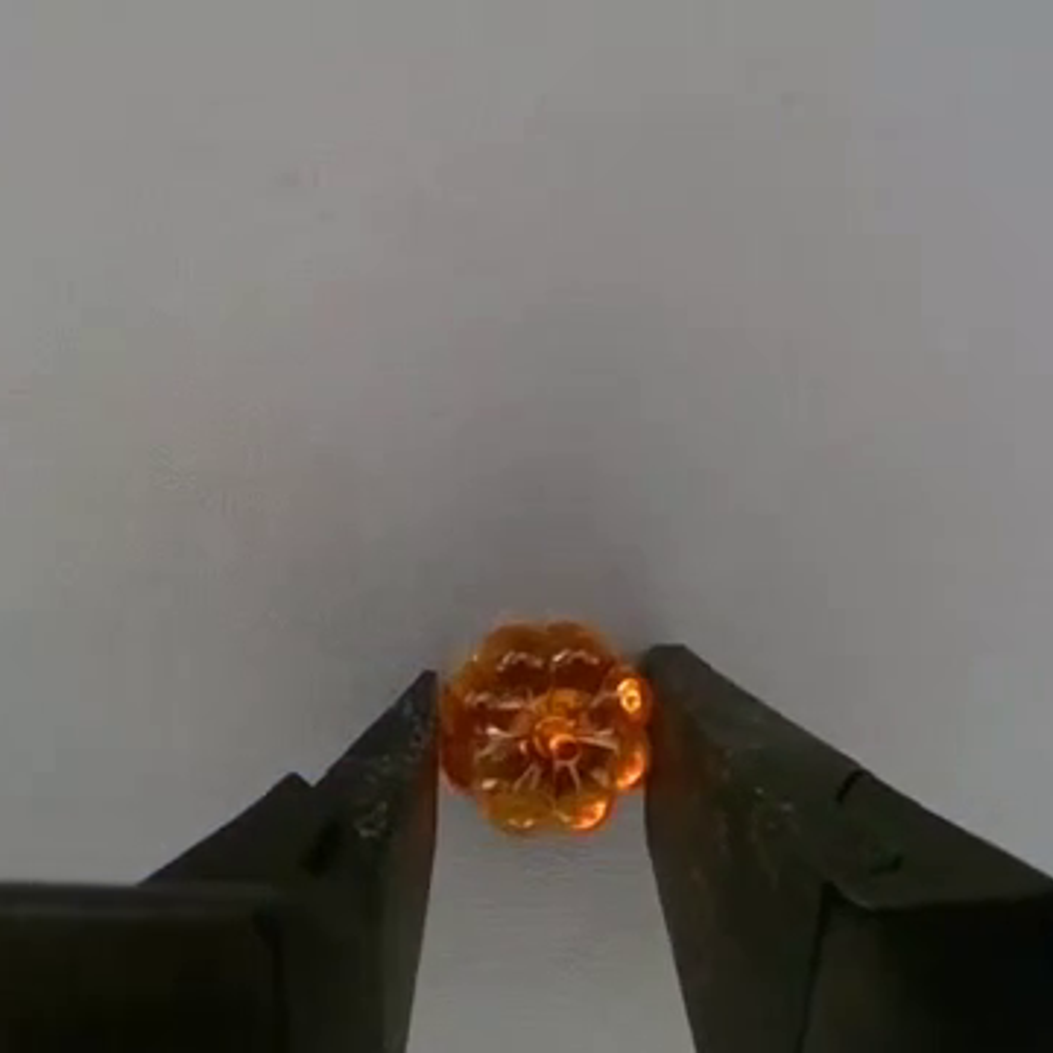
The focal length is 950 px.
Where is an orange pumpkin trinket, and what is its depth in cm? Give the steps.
Location: (545, 726)
Edge pixels: (546, 621), (546, 829)
Apparent size = 829 − 621 = 208 px
Actual size ≈ 2.1 cm
Depth = focal length × actual size ÷ apparent size = 950 × 2.1 ÷ 208 = 9.6 cm
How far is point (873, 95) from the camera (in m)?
0.10
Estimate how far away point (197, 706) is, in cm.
10.5
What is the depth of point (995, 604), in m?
0.11
